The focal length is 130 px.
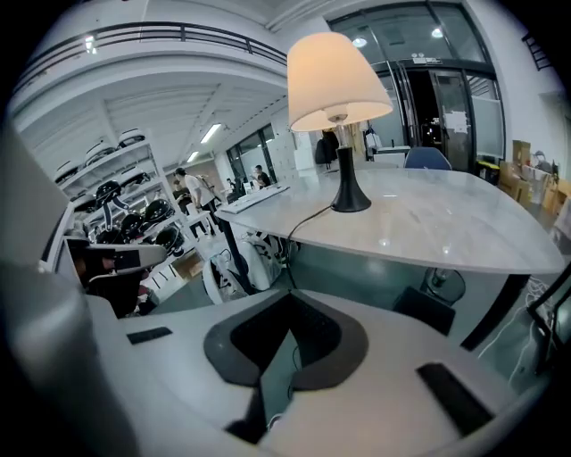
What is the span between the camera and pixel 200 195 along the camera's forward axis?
7.615 feet

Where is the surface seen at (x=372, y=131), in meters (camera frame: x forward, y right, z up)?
(2.070, 1.617, 1.815)

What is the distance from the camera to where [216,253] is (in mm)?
2033

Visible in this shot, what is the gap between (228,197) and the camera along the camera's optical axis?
4888 millimetres

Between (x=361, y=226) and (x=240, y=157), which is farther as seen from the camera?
(x=240, y=157)

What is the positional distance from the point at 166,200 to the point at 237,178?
4.269 m

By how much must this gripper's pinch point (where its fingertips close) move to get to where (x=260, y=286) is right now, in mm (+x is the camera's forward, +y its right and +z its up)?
(861, -207, -419)

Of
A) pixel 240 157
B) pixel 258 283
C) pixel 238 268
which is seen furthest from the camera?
pixel 240 157

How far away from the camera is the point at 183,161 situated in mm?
4407

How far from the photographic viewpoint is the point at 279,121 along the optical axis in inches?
125.25

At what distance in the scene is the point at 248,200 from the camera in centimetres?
62.0

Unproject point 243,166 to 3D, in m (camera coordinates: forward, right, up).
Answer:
(5.169, -1.895, 2.422)

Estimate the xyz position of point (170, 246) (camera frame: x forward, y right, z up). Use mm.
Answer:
(1199, -1297, -238)

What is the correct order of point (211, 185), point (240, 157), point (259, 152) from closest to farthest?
point (211, 185) → point (259, 152) → point (240, 157)

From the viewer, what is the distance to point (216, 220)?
257.9 centimetres

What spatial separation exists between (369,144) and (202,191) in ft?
10.988

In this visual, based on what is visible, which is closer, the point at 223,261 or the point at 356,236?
the point at 356,236

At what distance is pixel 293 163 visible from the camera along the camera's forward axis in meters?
3.245

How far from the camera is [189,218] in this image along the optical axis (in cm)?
212.5

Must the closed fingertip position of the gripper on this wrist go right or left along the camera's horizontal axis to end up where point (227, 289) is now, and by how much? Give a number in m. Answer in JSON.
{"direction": "left", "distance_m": 0.416}

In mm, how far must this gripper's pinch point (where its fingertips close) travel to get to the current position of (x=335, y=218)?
202

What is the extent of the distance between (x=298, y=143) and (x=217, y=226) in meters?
2.627

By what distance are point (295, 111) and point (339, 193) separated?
192 mm

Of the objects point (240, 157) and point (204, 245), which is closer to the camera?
point (204, 245)

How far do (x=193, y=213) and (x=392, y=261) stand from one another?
9.651 feet

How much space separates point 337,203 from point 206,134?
4059 millimetres

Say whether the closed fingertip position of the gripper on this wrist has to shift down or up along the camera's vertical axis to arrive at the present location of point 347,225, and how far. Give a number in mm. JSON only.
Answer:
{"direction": "up", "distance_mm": 53}
